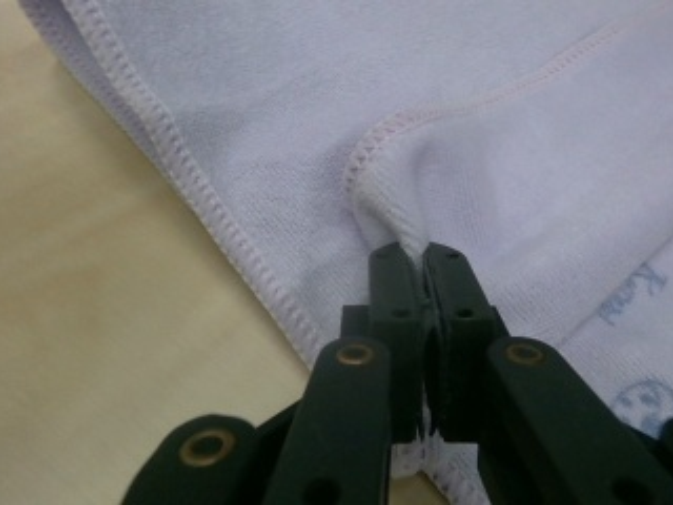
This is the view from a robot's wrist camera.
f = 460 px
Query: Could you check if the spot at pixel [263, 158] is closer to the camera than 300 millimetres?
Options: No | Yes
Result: Yes
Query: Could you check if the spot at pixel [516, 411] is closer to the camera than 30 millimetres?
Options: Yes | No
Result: No
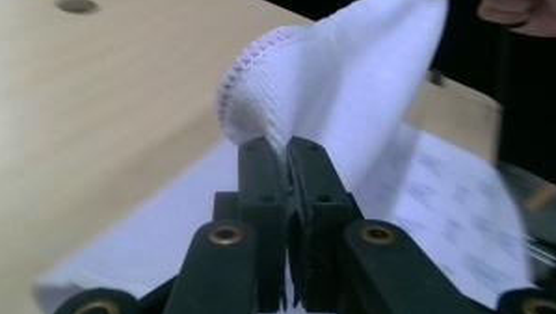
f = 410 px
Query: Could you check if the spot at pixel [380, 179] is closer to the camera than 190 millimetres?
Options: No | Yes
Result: No
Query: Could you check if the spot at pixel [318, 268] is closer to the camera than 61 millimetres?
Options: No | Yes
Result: No
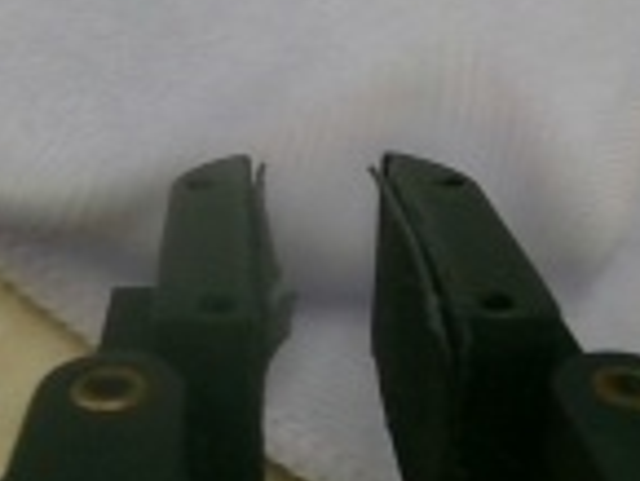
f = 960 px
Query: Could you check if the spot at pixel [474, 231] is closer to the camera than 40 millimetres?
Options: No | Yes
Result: No
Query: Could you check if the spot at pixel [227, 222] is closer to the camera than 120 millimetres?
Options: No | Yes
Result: Yes
